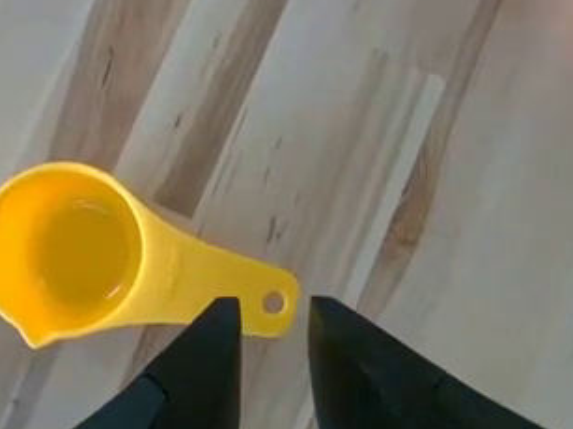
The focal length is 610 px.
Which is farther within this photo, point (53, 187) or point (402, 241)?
point (402, 241)

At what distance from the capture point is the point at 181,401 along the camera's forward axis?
0.066m

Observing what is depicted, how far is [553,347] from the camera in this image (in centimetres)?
30.0

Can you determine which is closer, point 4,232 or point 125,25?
point 4,232

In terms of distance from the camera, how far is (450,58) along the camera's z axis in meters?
0.311

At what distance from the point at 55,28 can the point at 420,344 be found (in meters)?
0.235

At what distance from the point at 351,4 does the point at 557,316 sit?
0.182m

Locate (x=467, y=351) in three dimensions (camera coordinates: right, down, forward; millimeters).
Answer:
(85, 65, 295)

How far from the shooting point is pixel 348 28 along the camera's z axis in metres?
0.307

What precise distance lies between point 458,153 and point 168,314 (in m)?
0.161

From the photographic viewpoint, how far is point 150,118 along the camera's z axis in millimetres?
291

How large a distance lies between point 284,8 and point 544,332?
0.202 meters

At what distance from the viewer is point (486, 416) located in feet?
0.219

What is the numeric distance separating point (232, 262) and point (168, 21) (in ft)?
0.424

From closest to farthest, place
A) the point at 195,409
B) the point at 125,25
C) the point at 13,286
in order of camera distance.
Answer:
the point at 195,409, the point at 13,286, the point at 125,25

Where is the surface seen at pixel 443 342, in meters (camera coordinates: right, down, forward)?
(0.073, 0.061, 0.294)

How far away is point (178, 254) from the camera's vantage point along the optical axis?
248mm

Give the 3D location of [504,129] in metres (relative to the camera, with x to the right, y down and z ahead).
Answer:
(0.106, -0.042, 0.309)

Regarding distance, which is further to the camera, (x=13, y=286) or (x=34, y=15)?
(x=34, y=15)

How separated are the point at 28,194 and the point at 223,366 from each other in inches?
8.02

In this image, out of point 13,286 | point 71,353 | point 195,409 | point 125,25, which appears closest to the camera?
point 195,409

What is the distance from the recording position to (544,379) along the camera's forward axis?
29.8cm

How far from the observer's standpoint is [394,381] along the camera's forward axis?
74 millimetres
